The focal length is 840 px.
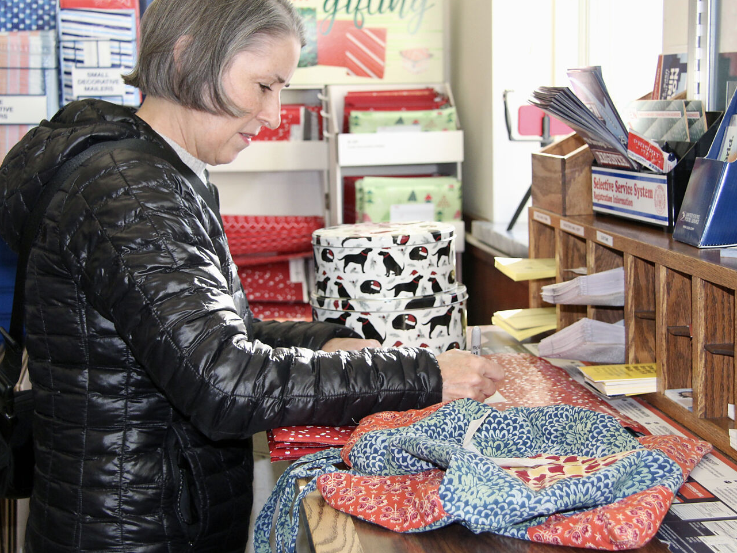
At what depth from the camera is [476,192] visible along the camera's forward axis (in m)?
3.60

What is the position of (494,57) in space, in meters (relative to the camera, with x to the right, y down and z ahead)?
(0.49, -0.85, 3.24)

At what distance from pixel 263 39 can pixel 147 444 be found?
2.08 ft

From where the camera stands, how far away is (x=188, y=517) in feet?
4.28

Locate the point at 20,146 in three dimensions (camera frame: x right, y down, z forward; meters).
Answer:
(-0.53, -0.20, 1.30)

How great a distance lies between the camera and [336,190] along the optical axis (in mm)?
3481

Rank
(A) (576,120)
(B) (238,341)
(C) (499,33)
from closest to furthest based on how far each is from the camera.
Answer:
(B) (238,341) → (A) (576,120) → (C) (499,33)

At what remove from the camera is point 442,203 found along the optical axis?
11.1ft

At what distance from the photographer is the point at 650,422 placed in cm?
142

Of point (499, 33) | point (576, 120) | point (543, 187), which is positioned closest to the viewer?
point (576, 120)

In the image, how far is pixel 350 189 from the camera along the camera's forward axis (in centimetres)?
352

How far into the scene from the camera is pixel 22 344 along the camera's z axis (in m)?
1.40

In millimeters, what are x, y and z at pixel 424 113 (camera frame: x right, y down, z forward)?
(229, -670, 3426)

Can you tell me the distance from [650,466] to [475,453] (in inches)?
8.7

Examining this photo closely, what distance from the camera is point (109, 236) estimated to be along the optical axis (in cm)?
111

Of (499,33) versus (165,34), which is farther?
(499,33)

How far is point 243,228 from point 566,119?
186cm

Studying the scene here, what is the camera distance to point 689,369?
1517mm

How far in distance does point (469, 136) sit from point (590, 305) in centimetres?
202

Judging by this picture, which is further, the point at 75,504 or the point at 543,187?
the point at 543,187

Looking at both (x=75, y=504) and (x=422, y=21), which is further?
(x=422, y=21)

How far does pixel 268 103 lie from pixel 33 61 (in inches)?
71.6

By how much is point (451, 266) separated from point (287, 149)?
1.91 metres
